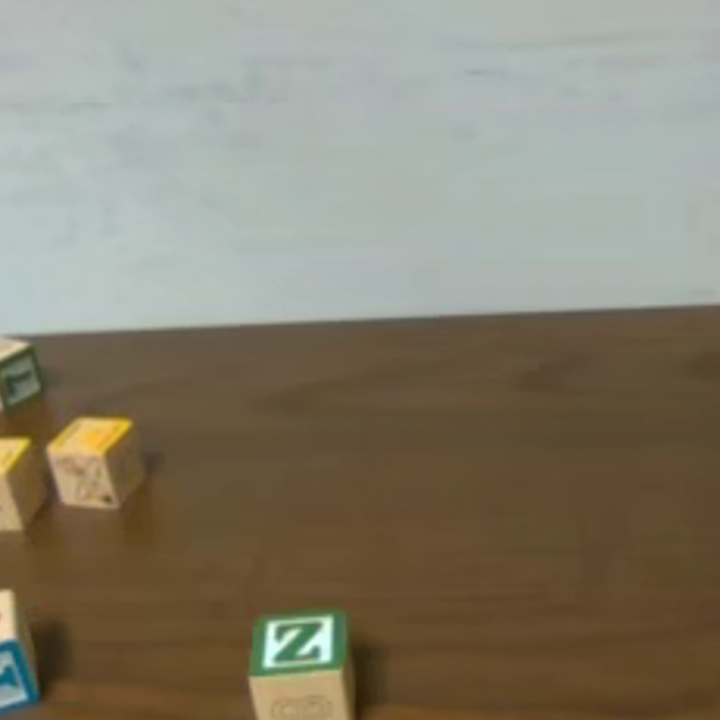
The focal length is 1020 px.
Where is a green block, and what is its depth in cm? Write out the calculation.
Position in the image: (297, 637)
Opposite edges: (255, 646), (348, 639)
Size in the image = sqrt((348 - 255)**2 + (646 - 639)**2) = 93 px
Physical size ~ 3.0 cm
Depth = focal length * physical size / size in the image = 1020 * 3.0 / 93 = 32.9 cm
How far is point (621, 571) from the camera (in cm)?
39.5
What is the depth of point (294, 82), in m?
0.56
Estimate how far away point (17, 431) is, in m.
0.53
